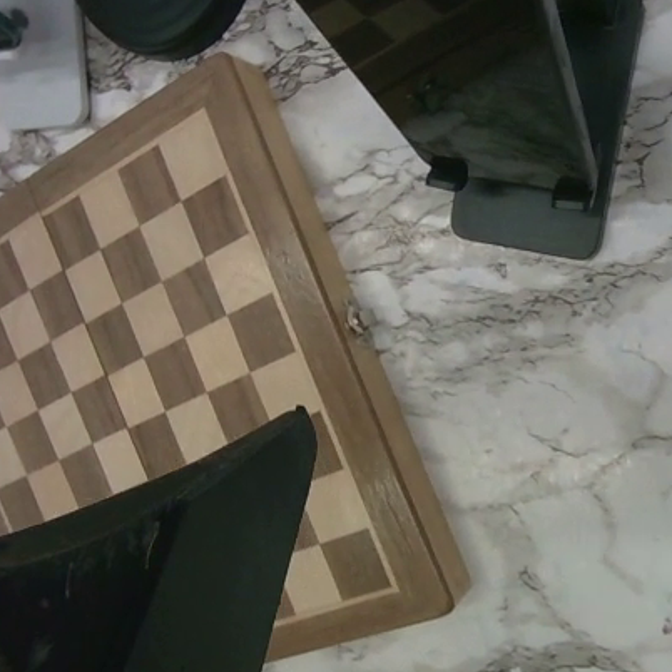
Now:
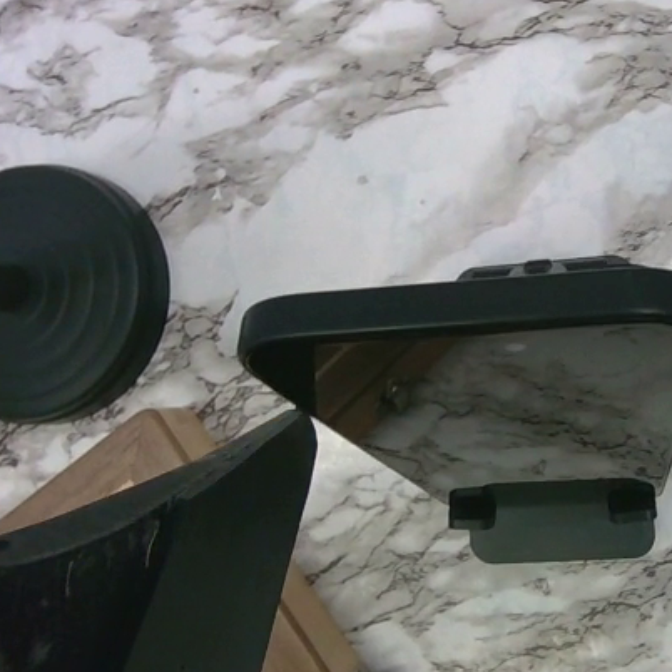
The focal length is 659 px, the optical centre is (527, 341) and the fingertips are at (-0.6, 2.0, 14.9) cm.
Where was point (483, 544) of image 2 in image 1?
[458, 220]
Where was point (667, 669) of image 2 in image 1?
[582, 358]
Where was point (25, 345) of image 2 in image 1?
out of view
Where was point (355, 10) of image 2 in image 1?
out of view
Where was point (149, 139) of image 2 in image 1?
out of view
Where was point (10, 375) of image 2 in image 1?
[127, 6]
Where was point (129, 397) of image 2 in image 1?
[215, 48]
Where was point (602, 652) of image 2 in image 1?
[535, 333]
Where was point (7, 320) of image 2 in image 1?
out of view
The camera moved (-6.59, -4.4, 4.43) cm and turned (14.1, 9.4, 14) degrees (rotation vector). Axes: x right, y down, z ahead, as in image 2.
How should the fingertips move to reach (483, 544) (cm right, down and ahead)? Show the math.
Same point in image 1: (458, 220)
Lens distortion: small
With the camera's turn undone = (458, 220) rotated by (-14.1, -9.4, -14) degrees = (340, 415)
Parallax in x = 340 - 483 = -143 px
Pixels from centre = 340 - 527 = -187 px
Depth = (focal length × move right - pixels from centre × move ahead) / parallax = (659 × (-6.59) - (-187) × 4.43) / (-143) = (-4342.81 - (-828.41)) / (-143) = -3514.4 / (-143) = 24.6 cm
Right of the camera = (x - centre x) × depth / focal length = (483 - 527) × 24.6 / 659 = -1.6 cm
Down from the camera = (y - centre y) × depth / focal length = (544 - 341) × 24.6 / 659 = 7.6 cm
From the fingertips = (right, down, depth) - fingertips = (-1.6, 7.6, 24.6) - (-0.6, 2.0, 14.9) = (-1.0, 5.6, 9.7) cm
If I closed now, would that point be between the fingertips? no
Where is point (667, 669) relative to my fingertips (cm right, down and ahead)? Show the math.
Same point in image 1: (582, 358)
Lens distortion: small
With the camera's turn undone = (582, 358) rotated by (-14.1, -9.4, -14) degrees = (497, 522)
Parallax in x = 497 - 667 = -170 px
Pixels from centre = 497 - 527 = -30 px
Depth = (focal length × move right - pixels from centre × move ahead) / parallax = (659 × (-6.59) - (-30) × 4.43) / (-170) = (-4342.81 - (-132.9)) / (-170) = -4209.91 / (-170) = 24.8 cm
Right of the camera ≈ 5.3 cm
Down from the camera ≈ 12.5 cm
From the fingertips = (right, down, depth) - fingertips = (5.3, 12.5, 24.8) - (-0.6, 2.0, 14.9) = (5.9, 10.5, 9.9) cm
If I closed now, would that point be between the fingertips? no
